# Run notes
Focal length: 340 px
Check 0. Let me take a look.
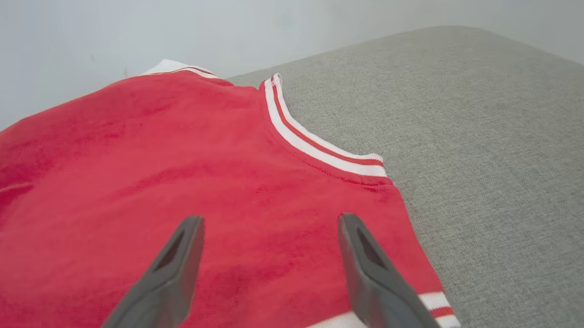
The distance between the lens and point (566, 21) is 25 in.
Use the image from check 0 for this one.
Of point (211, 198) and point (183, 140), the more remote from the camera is point (183, 140).
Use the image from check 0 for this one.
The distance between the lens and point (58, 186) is 9 in.
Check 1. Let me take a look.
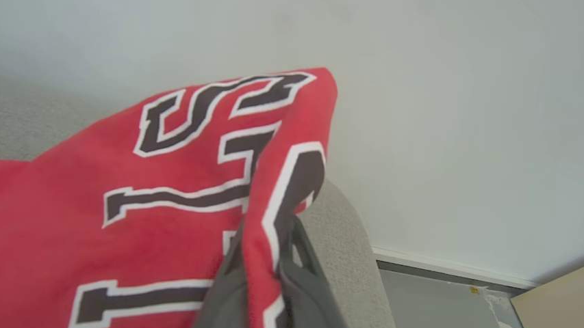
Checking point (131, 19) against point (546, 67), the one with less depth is point (131, 19).
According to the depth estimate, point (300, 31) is 14 in from the camera.
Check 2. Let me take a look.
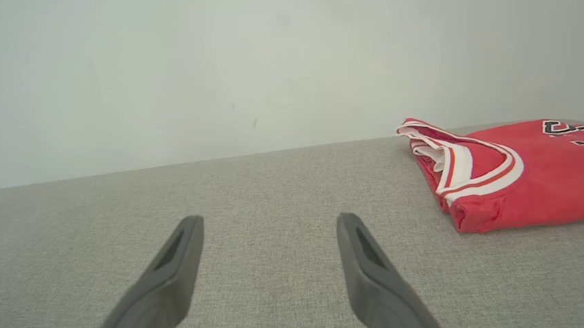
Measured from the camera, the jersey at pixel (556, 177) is 10 in away.
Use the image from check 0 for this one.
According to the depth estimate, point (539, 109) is 9 in from the camera.
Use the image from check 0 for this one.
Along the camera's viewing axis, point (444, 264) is 6 in out.
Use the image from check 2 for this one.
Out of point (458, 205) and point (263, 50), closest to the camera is point (458, 205).
